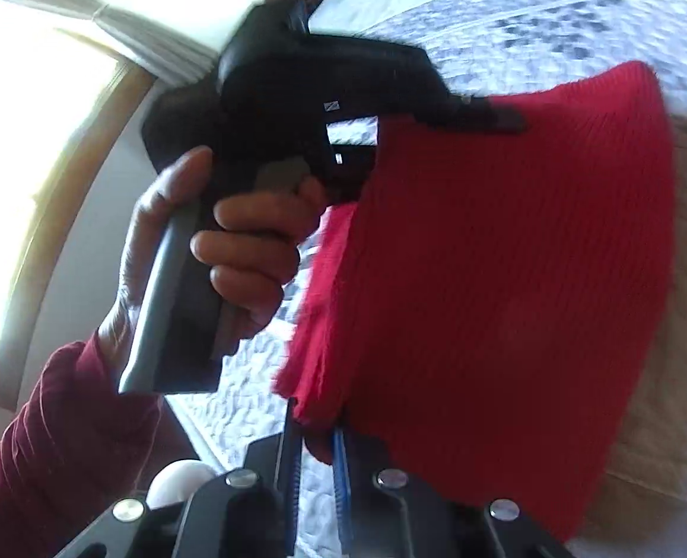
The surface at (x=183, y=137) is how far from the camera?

It's roughly 14.6 cm from the lens.

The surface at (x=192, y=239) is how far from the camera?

It's roughly 14.0 cm from the lens.

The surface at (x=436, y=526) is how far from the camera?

It's roughly 5.7 cm from the lens.

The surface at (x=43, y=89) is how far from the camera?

It's roughly 100.3 cm from the lens.

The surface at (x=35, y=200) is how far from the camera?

It's roughly 108.4 cm from the lens.

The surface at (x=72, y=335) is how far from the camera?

It's roughly 120.2 cm from the lens.

